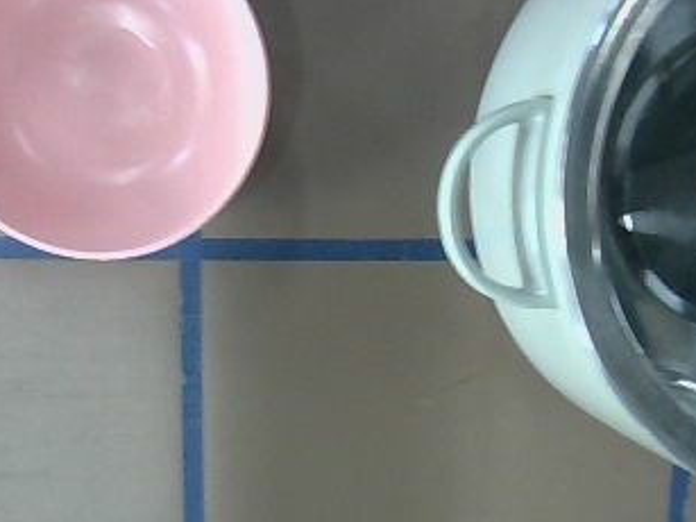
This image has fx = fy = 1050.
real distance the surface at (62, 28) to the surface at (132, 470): 199 millimetres
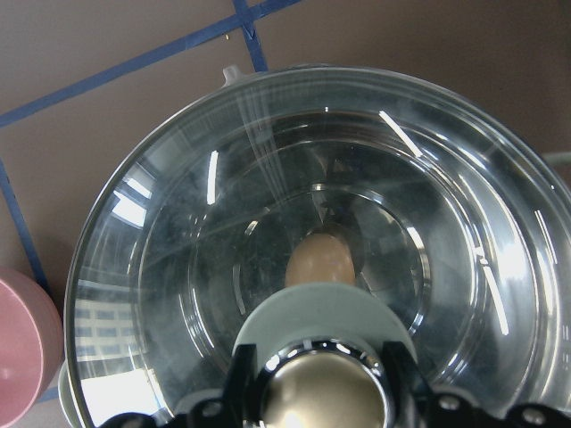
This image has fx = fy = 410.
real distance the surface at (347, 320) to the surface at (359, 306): 8 millimetres
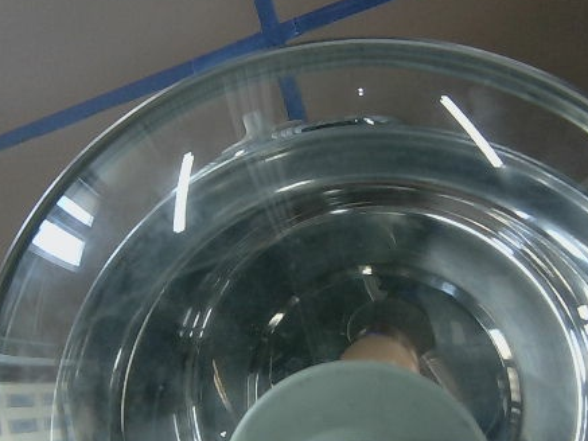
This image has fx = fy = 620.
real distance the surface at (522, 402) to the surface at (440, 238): 85 millimetres
